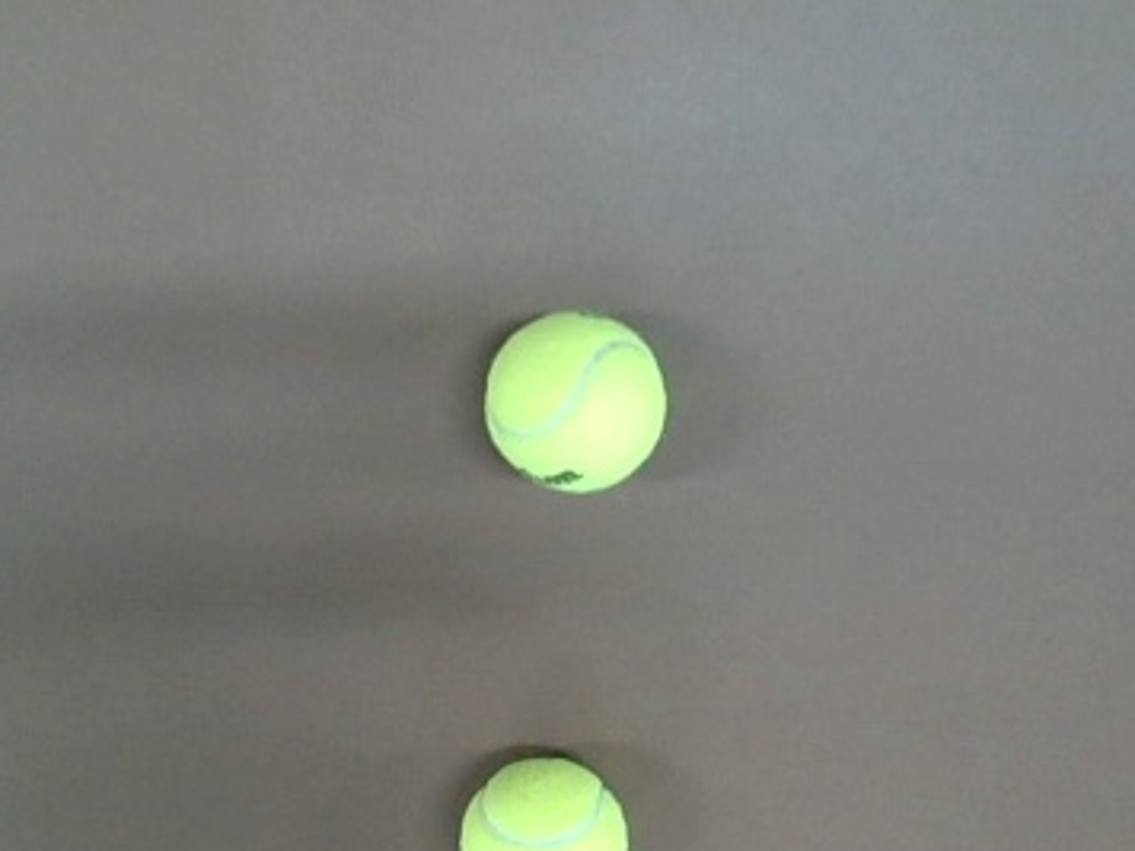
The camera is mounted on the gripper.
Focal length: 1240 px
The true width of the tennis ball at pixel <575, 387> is 7 centimeters.
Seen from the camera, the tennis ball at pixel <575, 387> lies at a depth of 45 centimeters.
